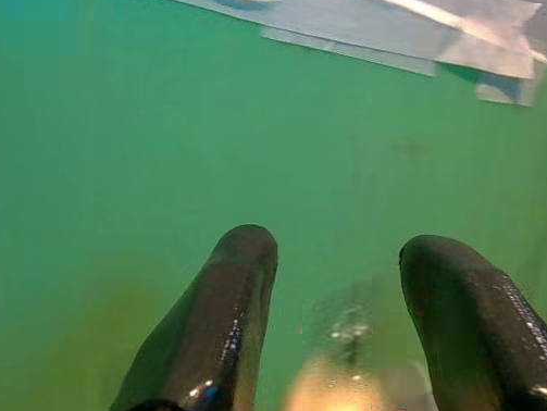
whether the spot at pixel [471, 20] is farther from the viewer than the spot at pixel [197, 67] Yes
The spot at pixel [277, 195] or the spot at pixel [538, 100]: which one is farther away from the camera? The spot at pixel [538, 100]
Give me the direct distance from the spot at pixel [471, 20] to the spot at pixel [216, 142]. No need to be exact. 0.18 meters
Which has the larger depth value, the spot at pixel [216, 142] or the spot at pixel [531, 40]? The spot at pixel [531, 40]
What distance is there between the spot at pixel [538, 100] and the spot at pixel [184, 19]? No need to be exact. 0.28 meters
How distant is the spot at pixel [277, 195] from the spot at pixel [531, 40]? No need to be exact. 0.23 meters
